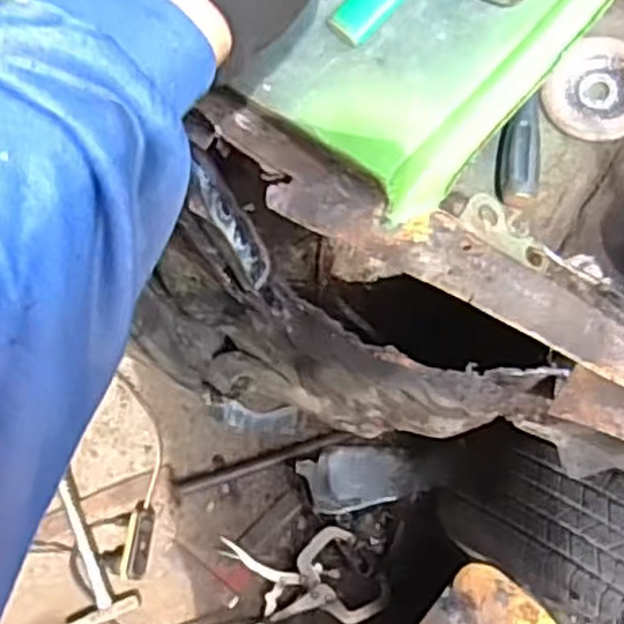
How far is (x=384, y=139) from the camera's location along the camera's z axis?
47.4 cm

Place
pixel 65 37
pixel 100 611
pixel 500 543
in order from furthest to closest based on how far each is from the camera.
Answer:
pixel 100 611, pixel 500 543, pixel 65 37

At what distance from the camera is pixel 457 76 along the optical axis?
47.9 centimetres

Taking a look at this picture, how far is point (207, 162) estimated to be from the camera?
0.553 meters

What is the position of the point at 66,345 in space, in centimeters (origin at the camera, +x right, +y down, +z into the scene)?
(-8.0, 1.1, 28.7)

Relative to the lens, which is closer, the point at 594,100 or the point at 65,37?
the point at 65,37

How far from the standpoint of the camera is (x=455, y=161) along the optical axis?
0.499 metres

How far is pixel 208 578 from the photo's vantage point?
54.44 inches

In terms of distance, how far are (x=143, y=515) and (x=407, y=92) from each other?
110.7 centimetres

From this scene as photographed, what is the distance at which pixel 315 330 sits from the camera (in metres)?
0.639

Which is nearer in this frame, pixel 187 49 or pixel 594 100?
pixel 187 49

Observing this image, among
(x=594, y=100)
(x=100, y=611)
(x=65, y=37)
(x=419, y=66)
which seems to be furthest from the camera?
(x=100, y=611)

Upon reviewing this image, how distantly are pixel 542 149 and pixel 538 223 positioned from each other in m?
0.059

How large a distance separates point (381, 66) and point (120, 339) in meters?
0.245

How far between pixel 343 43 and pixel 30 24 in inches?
9.31

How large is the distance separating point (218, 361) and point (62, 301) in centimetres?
62.1

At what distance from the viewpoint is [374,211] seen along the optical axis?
1.613 feet

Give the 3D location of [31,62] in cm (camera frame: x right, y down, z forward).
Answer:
(-8.8, -7.9, 28.2)

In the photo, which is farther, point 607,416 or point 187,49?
point 607,416

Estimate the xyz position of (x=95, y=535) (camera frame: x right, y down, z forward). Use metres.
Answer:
(-0.357, 0.374, 1.420)

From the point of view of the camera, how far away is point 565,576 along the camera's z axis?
31.82 inches

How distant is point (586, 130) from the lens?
0.606 meters

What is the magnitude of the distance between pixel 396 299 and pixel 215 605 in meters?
0.628
